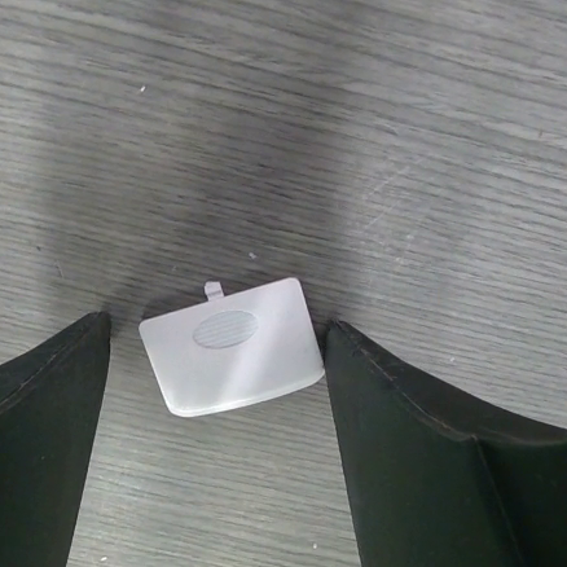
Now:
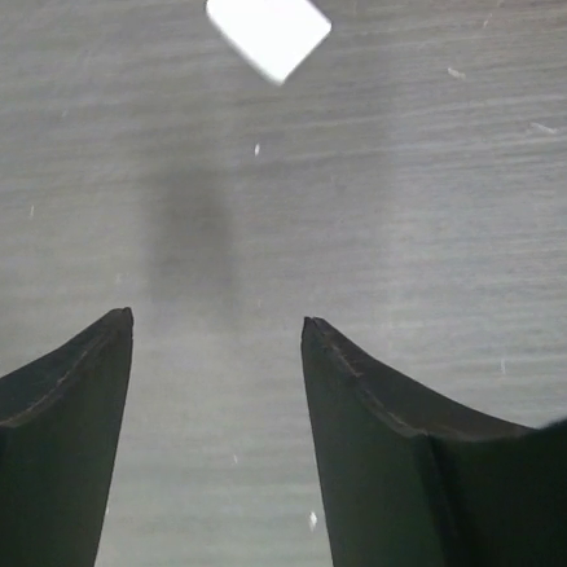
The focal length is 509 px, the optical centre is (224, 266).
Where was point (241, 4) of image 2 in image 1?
out of view
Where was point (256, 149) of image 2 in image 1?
out of view
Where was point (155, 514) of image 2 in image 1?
out of view
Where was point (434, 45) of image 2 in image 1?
out of view
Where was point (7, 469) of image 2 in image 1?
on the gripper
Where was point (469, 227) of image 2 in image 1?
out of view
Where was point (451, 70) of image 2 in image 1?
out of view
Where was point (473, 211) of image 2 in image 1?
out of view
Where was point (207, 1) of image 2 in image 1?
out of view
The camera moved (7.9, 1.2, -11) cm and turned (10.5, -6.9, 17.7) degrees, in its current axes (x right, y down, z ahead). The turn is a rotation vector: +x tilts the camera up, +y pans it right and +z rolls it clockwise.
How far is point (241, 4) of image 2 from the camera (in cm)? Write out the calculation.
Match in image 1: out of view, so can't triangulate
Estimated depth: about 22.3 cm
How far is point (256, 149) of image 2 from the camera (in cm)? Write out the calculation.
Match in image 1: out of view, so can't triangulate
Estimated depth: about 23.7 cm
